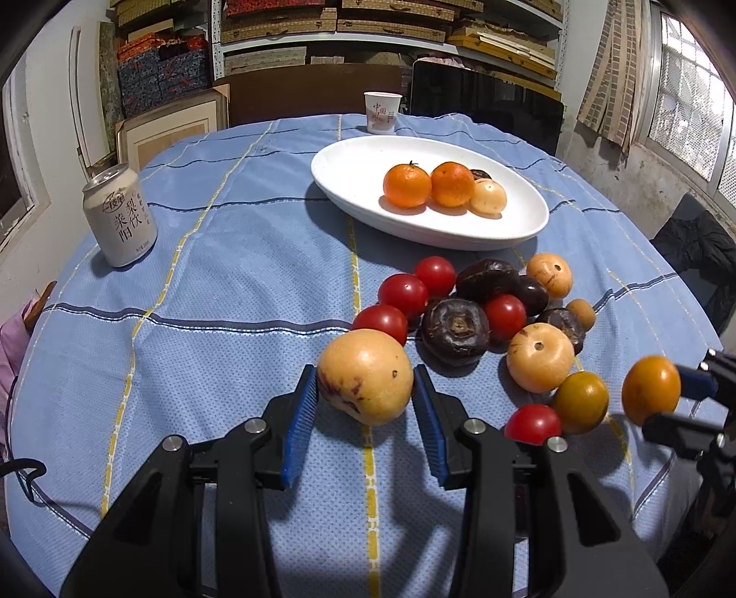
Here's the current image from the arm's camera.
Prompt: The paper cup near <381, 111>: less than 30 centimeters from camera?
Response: nope

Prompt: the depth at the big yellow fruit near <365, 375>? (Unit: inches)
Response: It's about 4.0 inches away.

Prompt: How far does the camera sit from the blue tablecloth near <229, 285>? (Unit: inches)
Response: Maybe 7.5 inches.

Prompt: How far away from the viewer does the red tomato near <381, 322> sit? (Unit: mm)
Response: I'd estimate 147 millimeters.

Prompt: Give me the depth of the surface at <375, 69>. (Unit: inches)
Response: Its depth is about 39.2 inches.

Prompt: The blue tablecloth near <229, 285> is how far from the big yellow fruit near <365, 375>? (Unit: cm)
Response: roughly 13.8 centimeters

